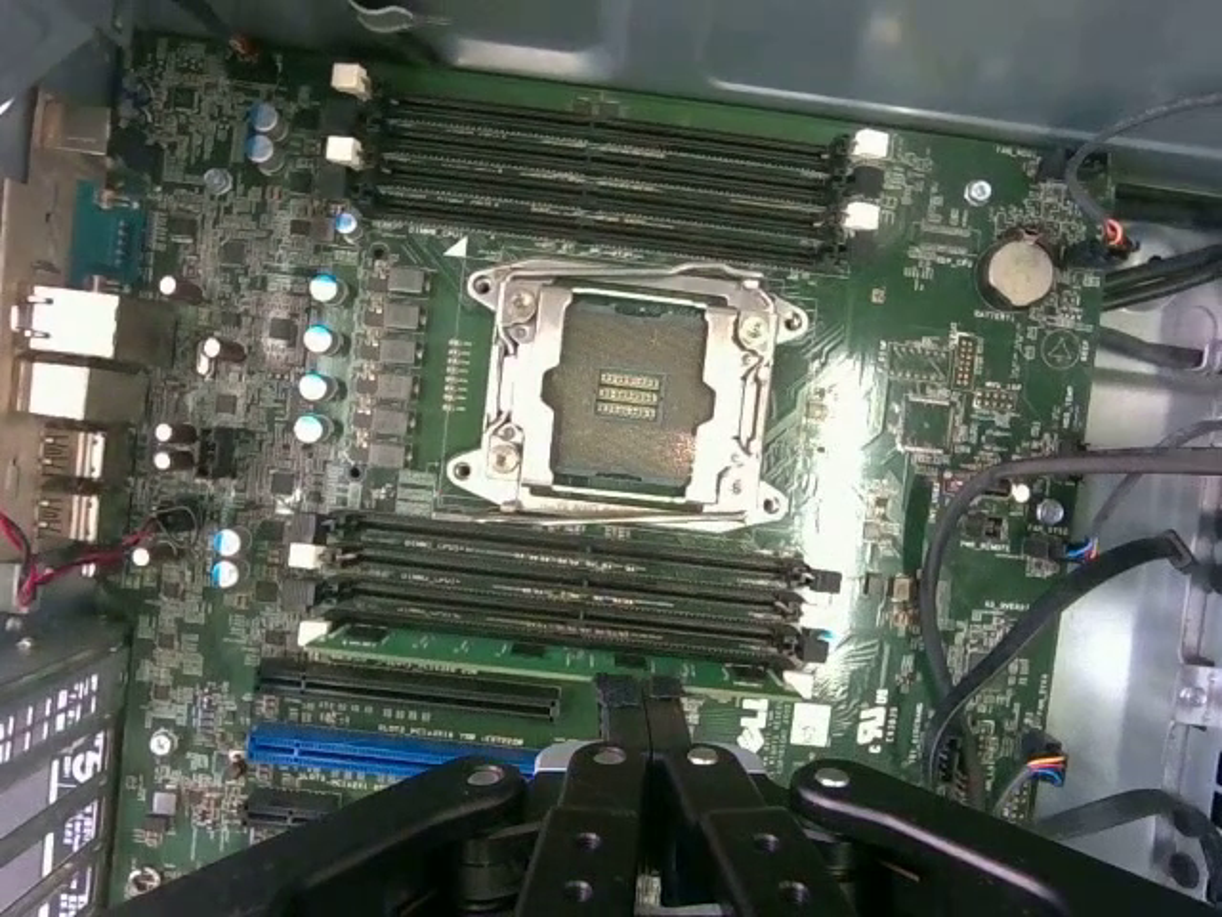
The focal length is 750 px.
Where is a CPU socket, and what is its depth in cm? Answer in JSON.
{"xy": [631, 373], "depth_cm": 22.5}
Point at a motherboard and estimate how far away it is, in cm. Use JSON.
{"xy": [558, 390], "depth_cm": 22.4}
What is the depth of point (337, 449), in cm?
22.7
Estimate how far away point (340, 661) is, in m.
0.23
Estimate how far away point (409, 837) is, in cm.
8.7
